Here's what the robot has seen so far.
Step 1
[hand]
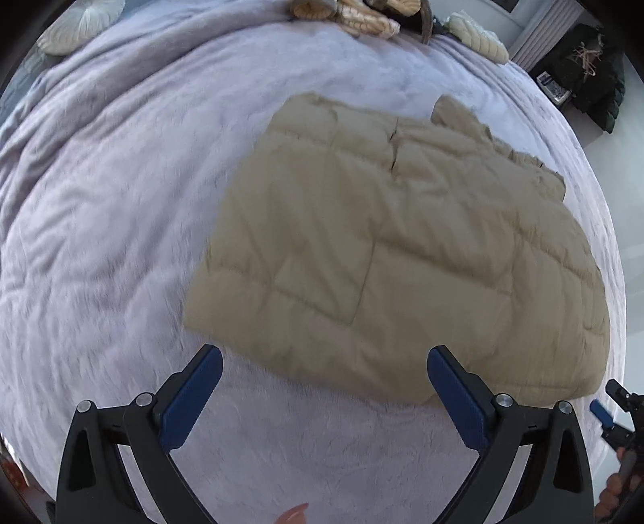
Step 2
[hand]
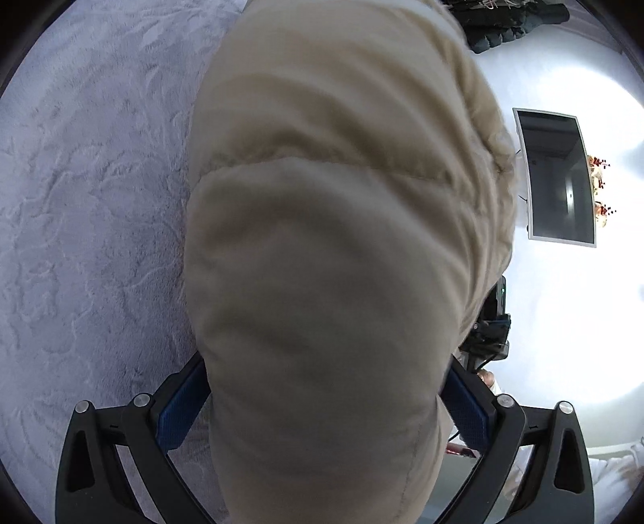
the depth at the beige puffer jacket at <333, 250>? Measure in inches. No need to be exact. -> 3 inches
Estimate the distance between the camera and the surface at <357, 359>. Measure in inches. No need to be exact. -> 3 inches
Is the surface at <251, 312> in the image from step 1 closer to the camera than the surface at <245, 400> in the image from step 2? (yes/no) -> No
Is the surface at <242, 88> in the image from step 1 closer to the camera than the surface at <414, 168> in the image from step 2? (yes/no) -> No
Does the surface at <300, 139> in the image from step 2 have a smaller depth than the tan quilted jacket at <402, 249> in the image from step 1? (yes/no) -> Yes
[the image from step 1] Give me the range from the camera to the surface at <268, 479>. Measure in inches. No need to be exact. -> 6 inches
